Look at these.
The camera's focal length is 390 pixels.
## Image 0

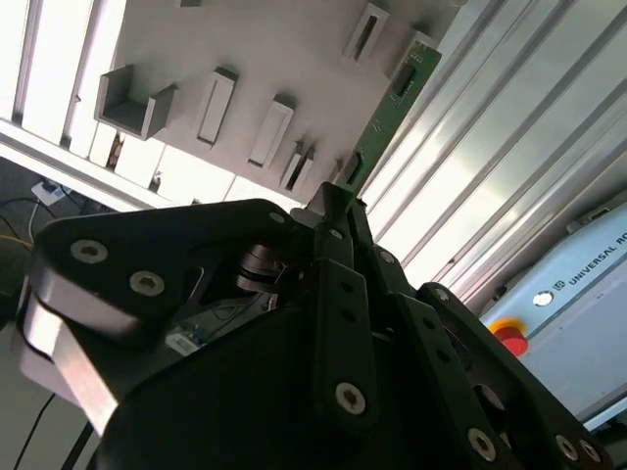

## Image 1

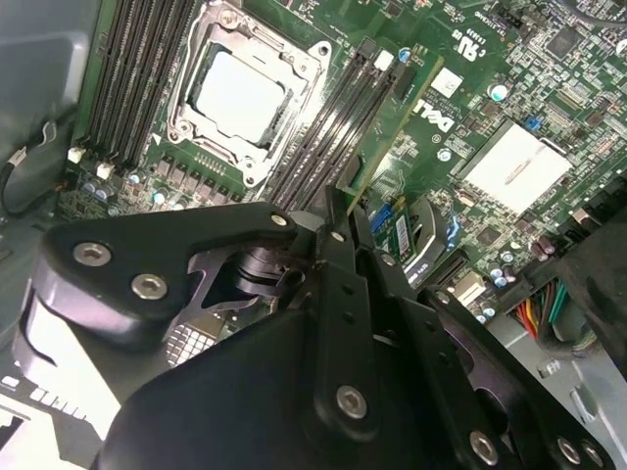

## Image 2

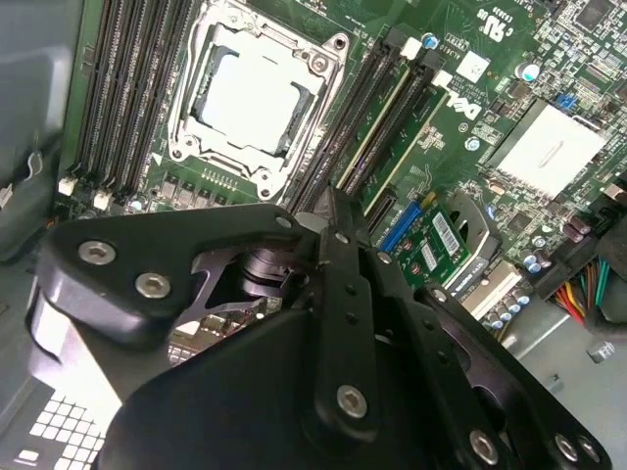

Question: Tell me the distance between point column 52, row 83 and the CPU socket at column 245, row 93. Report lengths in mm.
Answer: About 100 millimetres

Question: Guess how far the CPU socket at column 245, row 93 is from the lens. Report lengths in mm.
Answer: About 200 millimetres

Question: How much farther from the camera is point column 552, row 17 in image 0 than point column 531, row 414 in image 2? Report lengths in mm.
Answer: 180 millimetres

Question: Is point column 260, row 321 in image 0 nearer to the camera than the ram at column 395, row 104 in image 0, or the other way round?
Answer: Point column 260, row 321 in image 0

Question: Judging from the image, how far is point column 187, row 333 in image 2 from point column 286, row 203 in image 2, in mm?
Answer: About 115 millimetres

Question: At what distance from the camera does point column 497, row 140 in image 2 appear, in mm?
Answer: About 220 millimetres

